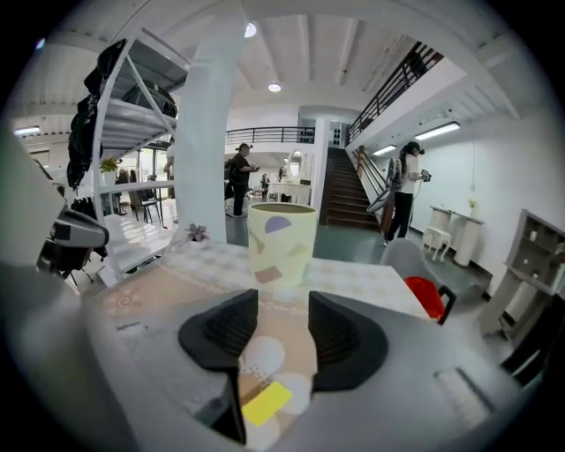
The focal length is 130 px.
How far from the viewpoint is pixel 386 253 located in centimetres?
62.2

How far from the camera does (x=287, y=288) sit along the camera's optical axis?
30.9cm

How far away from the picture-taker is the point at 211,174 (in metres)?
0.721

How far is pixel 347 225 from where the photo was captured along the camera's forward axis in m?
2.676

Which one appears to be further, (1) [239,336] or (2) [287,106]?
(2) [287,106]

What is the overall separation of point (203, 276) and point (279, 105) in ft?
22.593

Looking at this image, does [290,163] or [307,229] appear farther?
[290,163]

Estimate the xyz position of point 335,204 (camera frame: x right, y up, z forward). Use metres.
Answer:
(1.212, 0.507, 3.008)

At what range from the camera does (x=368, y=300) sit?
10.43 inches

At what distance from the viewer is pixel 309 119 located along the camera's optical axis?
4781mm

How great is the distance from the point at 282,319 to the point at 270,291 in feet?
0.258

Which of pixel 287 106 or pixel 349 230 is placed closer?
pixel 349 230

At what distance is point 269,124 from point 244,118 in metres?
1.252

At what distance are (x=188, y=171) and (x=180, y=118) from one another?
34.3 cm

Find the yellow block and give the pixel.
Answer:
(267,403)

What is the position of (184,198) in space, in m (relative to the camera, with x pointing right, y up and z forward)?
(-0.593, 0.163, 0.669)

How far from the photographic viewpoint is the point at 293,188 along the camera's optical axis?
2541 mm

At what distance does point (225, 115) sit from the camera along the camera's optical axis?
68.4 cm
